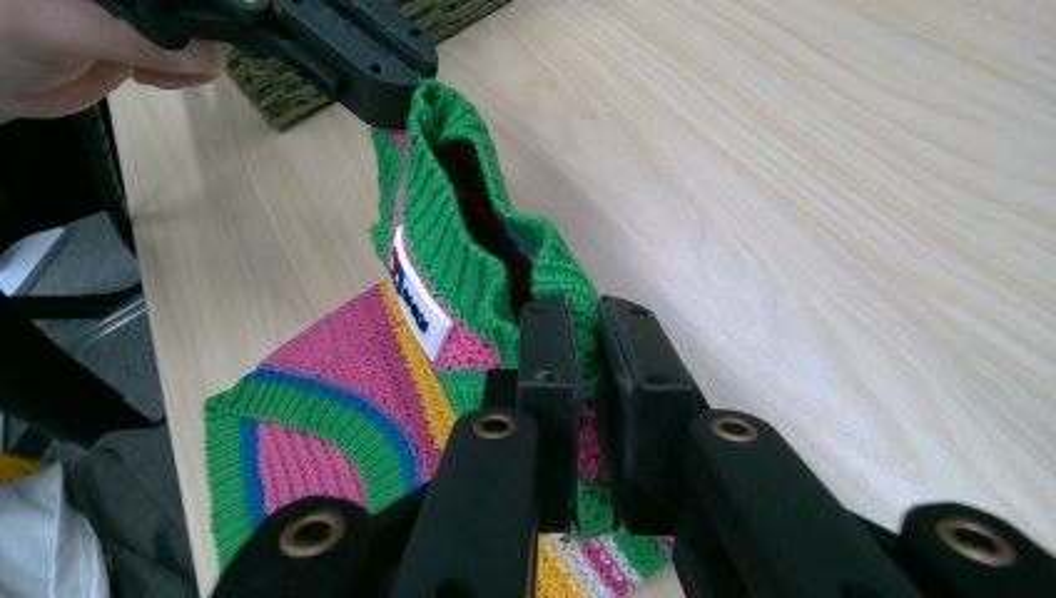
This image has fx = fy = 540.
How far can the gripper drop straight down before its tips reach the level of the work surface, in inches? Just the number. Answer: 4.0
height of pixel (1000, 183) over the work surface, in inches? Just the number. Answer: 0.0
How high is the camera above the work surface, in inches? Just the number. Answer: 7.9
